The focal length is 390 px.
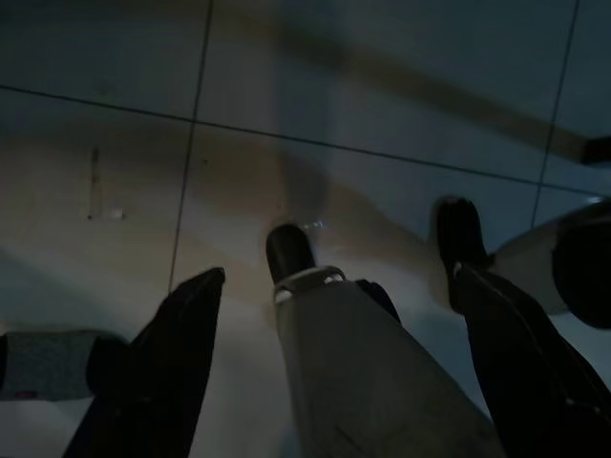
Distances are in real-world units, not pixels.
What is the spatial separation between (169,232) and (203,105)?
0.194 m

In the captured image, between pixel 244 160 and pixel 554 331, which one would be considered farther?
pixel 244 160

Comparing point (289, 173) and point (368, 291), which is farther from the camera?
point (289, 173)

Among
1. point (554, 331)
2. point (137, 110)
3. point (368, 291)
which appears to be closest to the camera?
point (554, 331)

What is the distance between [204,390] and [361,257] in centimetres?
53.4

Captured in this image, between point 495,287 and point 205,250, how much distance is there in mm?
531

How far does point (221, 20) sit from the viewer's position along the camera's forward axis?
0.571m

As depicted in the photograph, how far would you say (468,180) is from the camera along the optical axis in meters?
0.640

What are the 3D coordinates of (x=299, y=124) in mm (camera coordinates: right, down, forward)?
(-19, -154, 582)

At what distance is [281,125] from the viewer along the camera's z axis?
1.909 ft

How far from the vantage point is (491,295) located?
0.300 feet

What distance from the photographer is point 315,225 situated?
604 millimetres

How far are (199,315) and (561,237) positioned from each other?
1.138ft

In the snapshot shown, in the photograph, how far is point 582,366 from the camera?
2.77 inches

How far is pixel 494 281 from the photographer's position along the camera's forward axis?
93 mm

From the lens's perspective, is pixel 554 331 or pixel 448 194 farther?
pixel 448 194

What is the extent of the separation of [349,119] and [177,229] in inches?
12.18

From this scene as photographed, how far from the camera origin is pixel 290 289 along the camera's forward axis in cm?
30.3

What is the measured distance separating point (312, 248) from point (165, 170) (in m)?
0.251

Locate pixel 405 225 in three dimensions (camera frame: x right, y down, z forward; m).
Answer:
(0.151, -0.002, 0.627)

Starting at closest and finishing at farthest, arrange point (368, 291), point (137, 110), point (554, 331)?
point (554, 331), point (368, 291), point (137, 110)

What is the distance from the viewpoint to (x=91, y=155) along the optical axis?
1.830 ft

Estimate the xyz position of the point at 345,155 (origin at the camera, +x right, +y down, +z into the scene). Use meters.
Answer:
(0.052, -0.112, 0.605)
